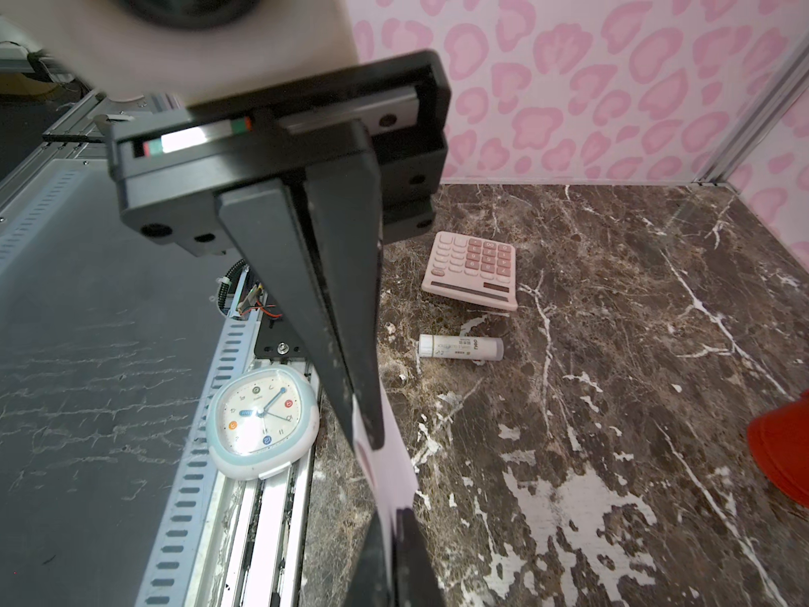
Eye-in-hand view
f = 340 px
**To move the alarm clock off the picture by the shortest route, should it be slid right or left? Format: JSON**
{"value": "left"}

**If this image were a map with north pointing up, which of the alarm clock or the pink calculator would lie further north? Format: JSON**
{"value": "the pink calculator"}

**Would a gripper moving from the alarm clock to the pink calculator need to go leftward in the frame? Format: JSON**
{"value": "no"}

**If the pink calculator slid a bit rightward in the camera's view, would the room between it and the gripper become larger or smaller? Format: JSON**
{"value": "larger"}

